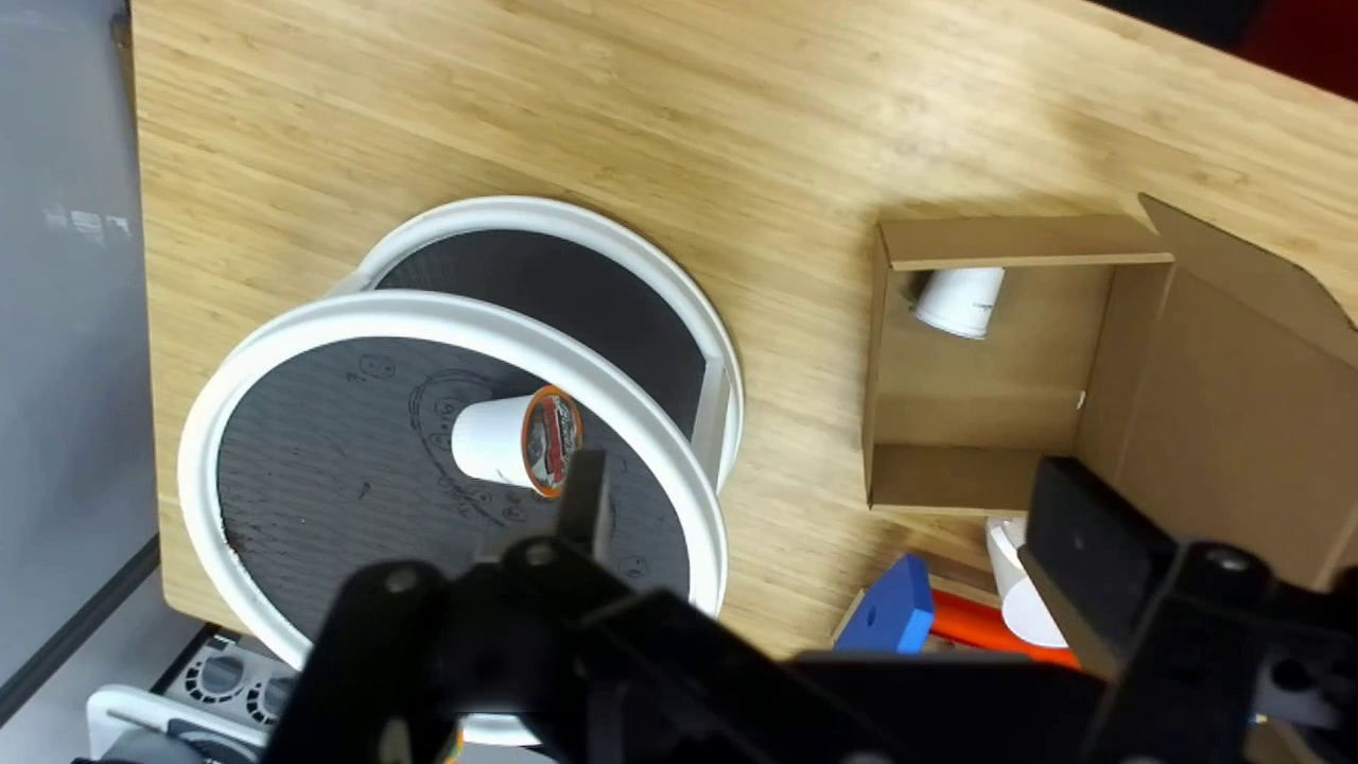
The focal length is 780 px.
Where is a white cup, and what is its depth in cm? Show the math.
Location: (961, 304)
Endpoints: (926, 285), (992, 305)
Span in pixels = √((992 − 926)² + (305 − 285)²) = 69 px
Actual span ≈ 3.9 cm
Depth = focal length × actual span / span in pixels = 780 × 3.9 / 69 = 44.1 cm
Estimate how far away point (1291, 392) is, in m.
0.317
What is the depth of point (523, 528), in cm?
41.3
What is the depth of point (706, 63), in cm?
44.8
